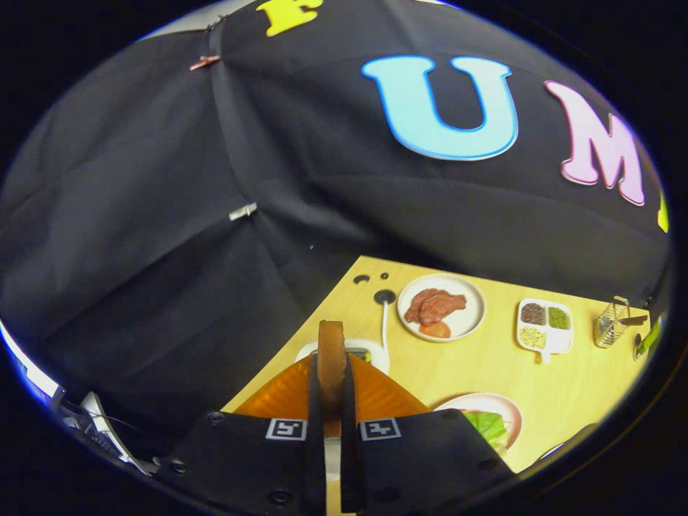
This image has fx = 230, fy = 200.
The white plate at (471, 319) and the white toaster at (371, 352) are 30 cm apart.
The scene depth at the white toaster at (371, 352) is 27 cm.
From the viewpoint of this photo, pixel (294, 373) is 12 cm away.
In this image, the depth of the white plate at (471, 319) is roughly 45 cm.
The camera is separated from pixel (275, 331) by 86 cm.
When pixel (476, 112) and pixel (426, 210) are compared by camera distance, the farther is pixel (426, 210).
